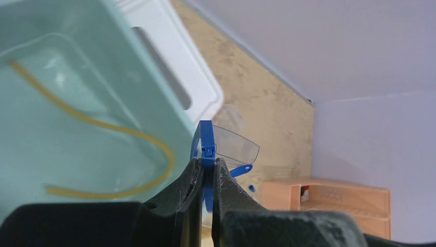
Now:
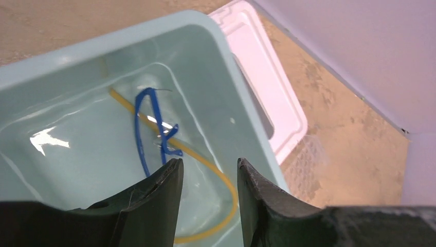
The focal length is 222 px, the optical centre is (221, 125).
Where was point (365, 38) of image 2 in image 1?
[262, 17]
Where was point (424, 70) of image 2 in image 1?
[310, 45]
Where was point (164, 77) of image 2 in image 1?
[68, 48]
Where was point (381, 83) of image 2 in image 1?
[284, 58]
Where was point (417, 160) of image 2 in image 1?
[321, 123]
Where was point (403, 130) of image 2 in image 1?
[310, 100]
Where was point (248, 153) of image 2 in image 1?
[156, 111]
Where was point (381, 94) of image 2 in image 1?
[286, 69]
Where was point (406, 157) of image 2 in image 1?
[314, 122]
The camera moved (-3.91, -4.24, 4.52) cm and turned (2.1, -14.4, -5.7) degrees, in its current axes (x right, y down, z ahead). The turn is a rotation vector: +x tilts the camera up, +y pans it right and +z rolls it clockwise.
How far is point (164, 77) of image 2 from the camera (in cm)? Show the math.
Match in image 1: (68, 48)
Lens distortion: small
Without the rotation = (68, 48) rotated by (-2.1, 14.4, 5.7) degrees = (147, 55)
Parallax in y = 55 - 77 = -22 px
Pixels from centre = 55 - 125 = -70 px
Depth = (focal length · move down - pixels from centre · move ahead) / parallax = (222 · (-4.24) - (-70) · 4.52) / (-22) = (-941.28 - (-316.4)) / (-22) = -624.88 / (-22) = 28.4 cm
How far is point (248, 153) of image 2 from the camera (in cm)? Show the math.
Match in image 1: (156, 111)
Lens distortion: small
Without the rotation = (156, 111) rotated by (-2.1, 14.4, 5.7) degrees = (215, 116)
Parallax in y = 116 - 153 = -37 px
Pixels from centre = 116 - 125 = -9 px
Depth = (focal length · move down - pixels from centre · move ahead) / parallax = (222 · (-4.24) - (-9) · 4.52) / (-37) = (-941.28 - (-40.68)) / (-37) = -900.6 / (-37) = 24.3 cm
